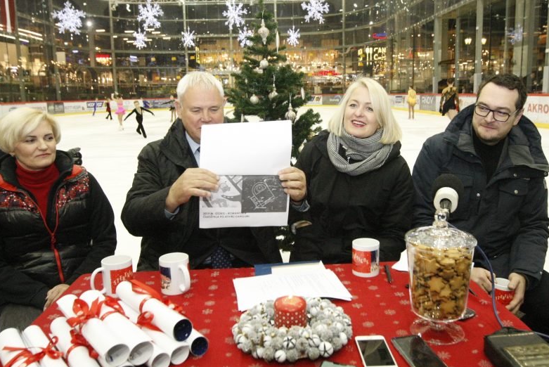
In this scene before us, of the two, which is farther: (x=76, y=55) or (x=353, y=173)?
(x=76, y=55)

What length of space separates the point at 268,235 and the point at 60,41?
2933cm

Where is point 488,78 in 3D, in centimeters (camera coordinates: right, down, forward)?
(98, -48, 199)

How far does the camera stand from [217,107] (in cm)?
207

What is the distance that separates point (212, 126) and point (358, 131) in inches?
33.6

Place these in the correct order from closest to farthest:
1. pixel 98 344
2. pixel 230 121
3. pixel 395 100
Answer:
pixel 98 344, pixel 230 121, pixel 395 100

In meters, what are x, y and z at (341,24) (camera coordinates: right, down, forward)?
(4.86, -11.52, 31.88)

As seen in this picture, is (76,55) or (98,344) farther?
(76,55)

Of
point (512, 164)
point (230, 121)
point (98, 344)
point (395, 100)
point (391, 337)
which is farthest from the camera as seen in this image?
point (395, 100)

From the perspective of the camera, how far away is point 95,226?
206cm

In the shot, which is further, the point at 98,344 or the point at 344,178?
the point at 344,178

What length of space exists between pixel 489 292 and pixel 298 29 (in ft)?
104

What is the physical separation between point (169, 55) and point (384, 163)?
108 ft

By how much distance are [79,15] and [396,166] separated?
27.8 m

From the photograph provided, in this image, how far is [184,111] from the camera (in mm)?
2079

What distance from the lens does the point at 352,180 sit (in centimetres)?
209

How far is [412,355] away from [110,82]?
110 feet

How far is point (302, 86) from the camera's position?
10.5ft

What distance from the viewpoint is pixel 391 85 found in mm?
27881

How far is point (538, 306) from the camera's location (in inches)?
72.1

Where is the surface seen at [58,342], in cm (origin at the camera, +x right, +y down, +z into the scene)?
(-43, 32, 91)

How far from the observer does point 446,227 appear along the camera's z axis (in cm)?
105

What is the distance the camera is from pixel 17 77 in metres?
21.5
